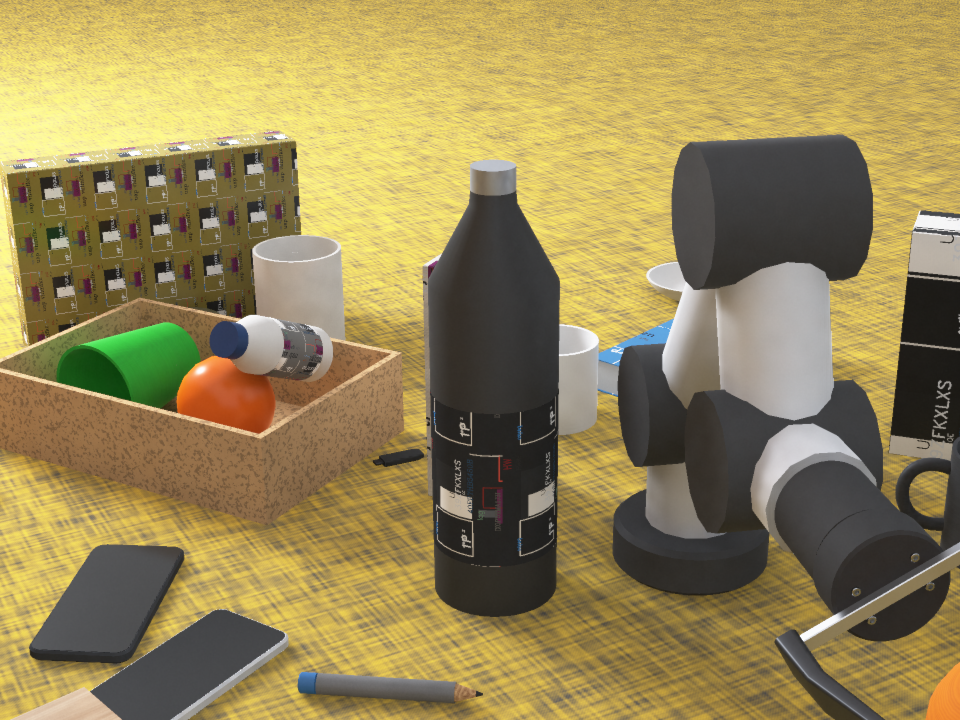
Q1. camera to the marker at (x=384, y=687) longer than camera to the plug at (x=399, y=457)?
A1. nope

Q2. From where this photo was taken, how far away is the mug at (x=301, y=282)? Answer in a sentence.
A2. The depth is 1.424 m.

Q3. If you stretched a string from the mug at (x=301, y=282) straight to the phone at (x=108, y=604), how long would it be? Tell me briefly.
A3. Around 0.475 m, point to point.

